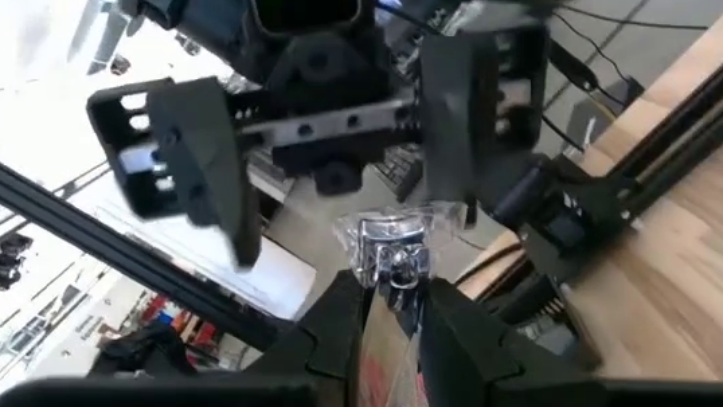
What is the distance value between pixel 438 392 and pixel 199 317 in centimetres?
55.4

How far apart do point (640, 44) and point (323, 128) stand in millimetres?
2728

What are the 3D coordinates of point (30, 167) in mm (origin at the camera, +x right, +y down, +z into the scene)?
(-2462, -270, 3161)

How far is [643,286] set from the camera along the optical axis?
0.441 meters

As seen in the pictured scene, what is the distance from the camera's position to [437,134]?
0.168 metres

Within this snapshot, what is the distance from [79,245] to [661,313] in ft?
2.122

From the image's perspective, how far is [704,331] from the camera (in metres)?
0.368

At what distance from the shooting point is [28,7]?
9.146 ft

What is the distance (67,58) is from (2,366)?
9.546 ft

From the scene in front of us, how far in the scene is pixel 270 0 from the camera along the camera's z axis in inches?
6.87

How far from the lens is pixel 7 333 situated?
12.958ft

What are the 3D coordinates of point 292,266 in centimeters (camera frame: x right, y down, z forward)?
(-75.4, 68.7, 471.9)

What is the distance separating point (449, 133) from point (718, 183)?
0.422 m

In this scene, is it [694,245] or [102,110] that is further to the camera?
[694,245]

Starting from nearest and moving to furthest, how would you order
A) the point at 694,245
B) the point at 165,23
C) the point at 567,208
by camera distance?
1. the point at 165,23
2. the point at 694,245
3. the point at 567,208

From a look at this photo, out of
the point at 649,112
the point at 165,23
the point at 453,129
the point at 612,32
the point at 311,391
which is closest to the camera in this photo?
the point at 311,391

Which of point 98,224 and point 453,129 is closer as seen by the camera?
point 453,129

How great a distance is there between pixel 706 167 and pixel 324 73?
0.468m

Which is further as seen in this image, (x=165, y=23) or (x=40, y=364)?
(x=40, y=364)

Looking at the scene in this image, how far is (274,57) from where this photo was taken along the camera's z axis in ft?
0.595

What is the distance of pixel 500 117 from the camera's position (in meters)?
0.198

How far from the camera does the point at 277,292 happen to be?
14.947 ft

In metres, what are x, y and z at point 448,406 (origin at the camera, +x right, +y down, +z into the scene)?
(0.015, 0.036, 0.076)
